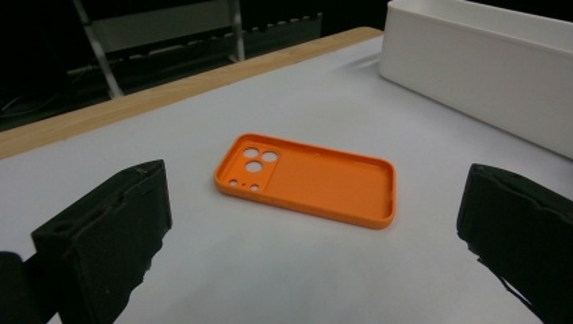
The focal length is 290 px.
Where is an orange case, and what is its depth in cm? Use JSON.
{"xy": [329, 184], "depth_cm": 26.2}
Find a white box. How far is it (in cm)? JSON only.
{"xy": [479, 56], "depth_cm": 30.3}
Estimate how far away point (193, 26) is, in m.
1.636
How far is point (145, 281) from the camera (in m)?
0.196
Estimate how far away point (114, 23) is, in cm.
140.0
